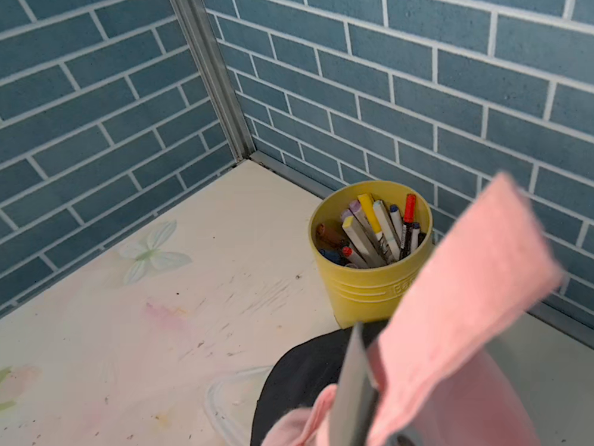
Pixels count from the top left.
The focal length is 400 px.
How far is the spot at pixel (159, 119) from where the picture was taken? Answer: Roughly 75.0 cm.
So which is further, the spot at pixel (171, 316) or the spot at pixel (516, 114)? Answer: The spot at pixel (171, 316).
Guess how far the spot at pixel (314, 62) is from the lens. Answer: Roughly 55.1 cm.
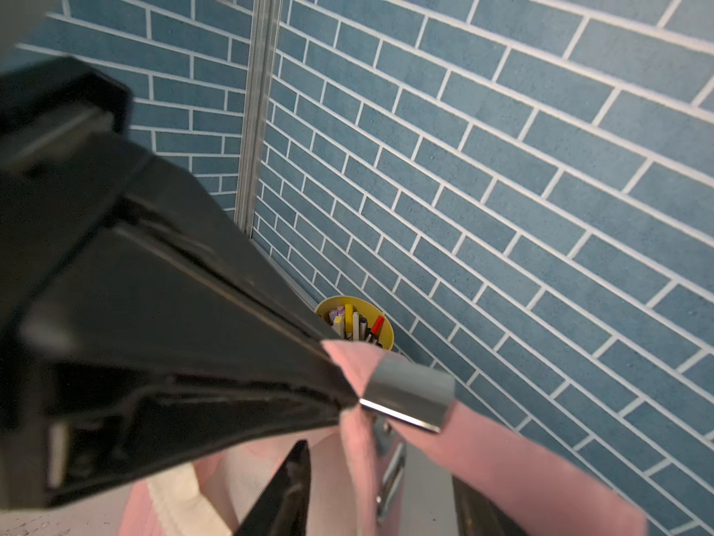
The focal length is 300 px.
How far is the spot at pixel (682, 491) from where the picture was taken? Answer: Roughly 33.0 cm.
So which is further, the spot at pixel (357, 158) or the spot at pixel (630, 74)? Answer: The spot at pixel (357, 158).
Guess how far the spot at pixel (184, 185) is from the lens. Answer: Roughly 6.9 cm.
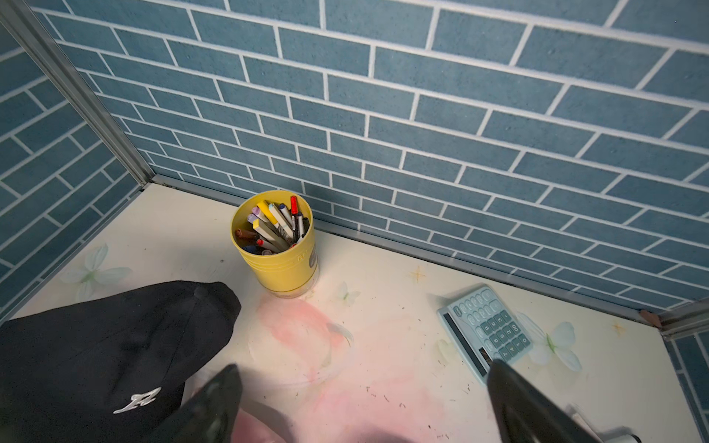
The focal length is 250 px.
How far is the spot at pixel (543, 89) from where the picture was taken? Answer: Roughly 28.2 cm.
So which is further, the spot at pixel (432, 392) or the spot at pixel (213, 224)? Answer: The spot at pixel (213, 224).
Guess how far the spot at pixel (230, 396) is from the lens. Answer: Roughly 8.7 cm.
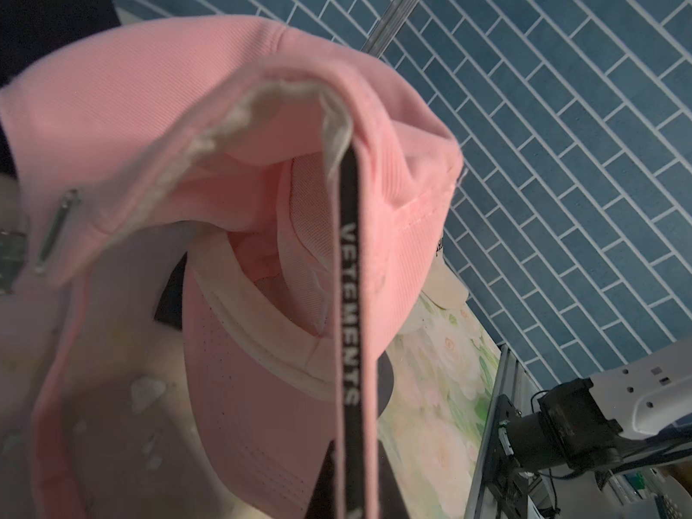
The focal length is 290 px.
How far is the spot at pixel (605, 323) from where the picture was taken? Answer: Roughly 56.8 cm.
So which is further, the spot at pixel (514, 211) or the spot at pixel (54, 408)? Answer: The spot at pixel (514, 211).
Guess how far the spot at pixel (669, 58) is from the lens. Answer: Roughly 48.6 cm.
